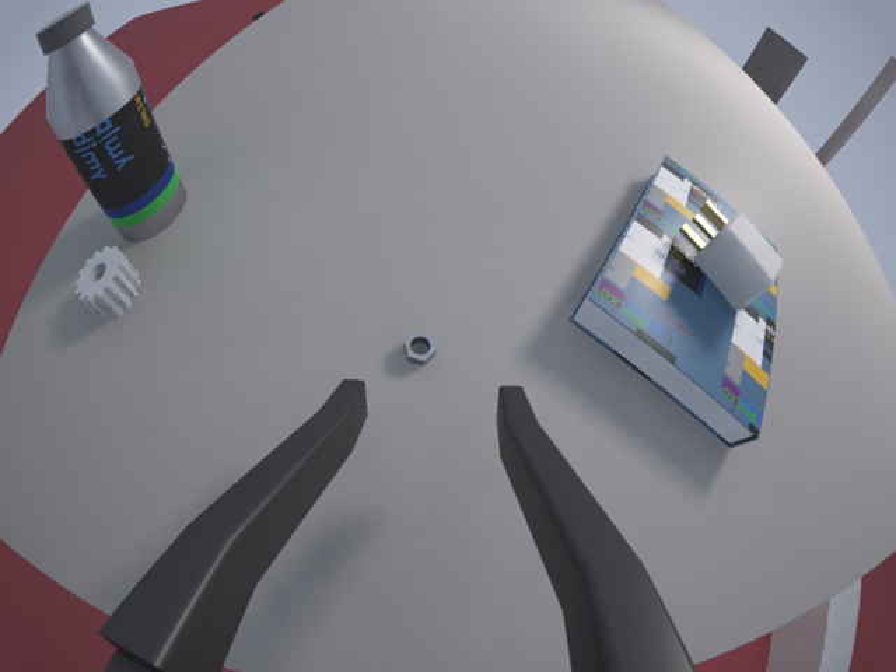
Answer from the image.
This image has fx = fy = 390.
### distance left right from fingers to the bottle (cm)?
15.9 cm to the left

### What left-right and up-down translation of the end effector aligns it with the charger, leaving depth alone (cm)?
16.4 cm to the right, 4.8 cm up

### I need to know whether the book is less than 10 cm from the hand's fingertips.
no

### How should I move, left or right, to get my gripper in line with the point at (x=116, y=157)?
left

